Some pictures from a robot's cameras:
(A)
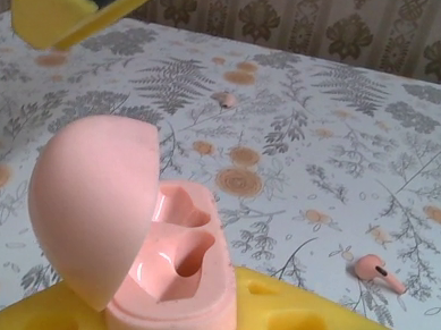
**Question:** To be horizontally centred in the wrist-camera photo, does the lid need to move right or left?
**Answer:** right

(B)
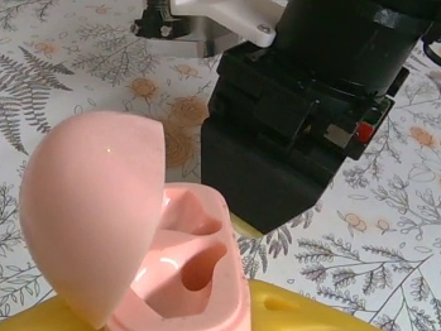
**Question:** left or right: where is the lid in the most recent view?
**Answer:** left

